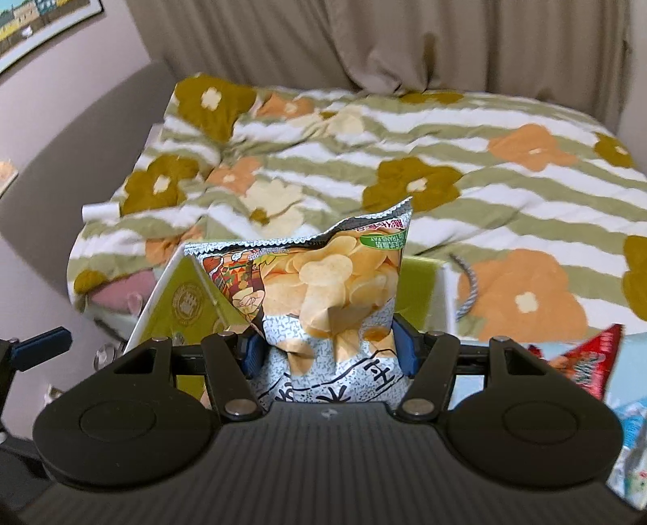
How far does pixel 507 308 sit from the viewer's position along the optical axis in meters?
0.46

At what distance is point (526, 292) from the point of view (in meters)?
0.47

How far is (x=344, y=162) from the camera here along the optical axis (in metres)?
0.80

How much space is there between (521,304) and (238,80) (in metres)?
1.41

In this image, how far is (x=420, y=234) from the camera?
595mm

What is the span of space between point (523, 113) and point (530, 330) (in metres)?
0.73

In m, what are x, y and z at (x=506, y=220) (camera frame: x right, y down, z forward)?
(0.391, -0.067, 0.577)

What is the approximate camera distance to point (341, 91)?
1.13m

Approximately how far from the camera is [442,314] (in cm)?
20.4

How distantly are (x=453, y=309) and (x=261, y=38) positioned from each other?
1316 millimetres

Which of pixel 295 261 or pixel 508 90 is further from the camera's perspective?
pixel 508 90

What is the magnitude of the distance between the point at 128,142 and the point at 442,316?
127.4 cm

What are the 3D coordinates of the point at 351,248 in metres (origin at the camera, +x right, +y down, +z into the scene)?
(0.009, -0.001, 0.120)

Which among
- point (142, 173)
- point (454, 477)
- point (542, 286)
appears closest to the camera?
point (454, 477)

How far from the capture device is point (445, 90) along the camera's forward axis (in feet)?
3.28

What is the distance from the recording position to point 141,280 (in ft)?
2.16

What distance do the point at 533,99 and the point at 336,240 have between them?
4.294 feet

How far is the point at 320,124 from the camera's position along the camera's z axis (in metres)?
0.89

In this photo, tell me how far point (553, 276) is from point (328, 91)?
3.508 feet

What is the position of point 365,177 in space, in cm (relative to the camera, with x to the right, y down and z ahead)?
(9.6, -19.0, 76.0)

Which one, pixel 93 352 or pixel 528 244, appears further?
pixel 93 352

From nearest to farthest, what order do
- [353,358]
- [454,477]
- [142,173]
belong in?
[454,477]
[353,358]
[142,173]

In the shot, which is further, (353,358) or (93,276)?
(93,276)
